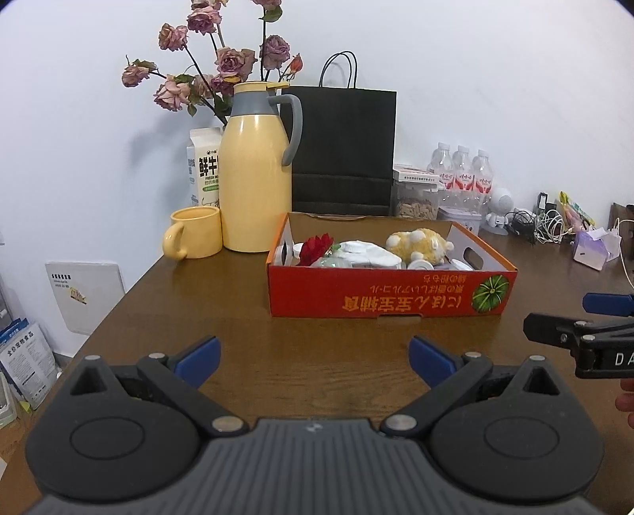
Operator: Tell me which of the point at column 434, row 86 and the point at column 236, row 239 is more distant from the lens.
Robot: point at column 434, row 86
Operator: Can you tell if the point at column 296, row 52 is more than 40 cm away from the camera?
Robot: yes
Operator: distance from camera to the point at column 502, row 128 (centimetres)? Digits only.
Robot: 67
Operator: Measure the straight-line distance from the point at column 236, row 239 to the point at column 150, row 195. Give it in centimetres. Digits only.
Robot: 42
